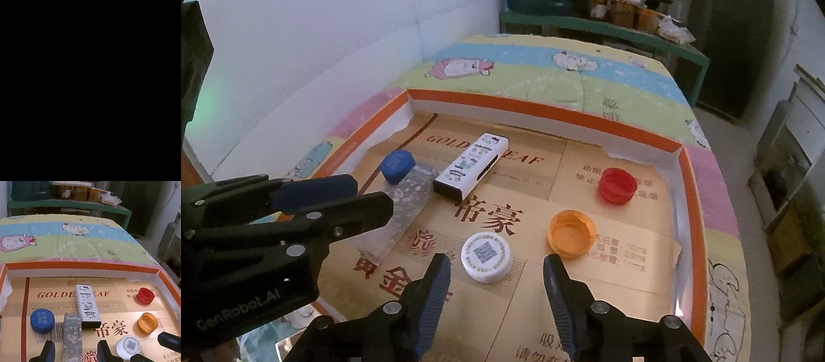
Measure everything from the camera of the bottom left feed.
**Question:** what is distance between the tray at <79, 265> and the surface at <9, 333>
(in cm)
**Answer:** 15.1 cm.

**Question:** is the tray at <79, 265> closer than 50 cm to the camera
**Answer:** Yes.

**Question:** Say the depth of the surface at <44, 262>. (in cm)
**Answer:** 23.0 cm.

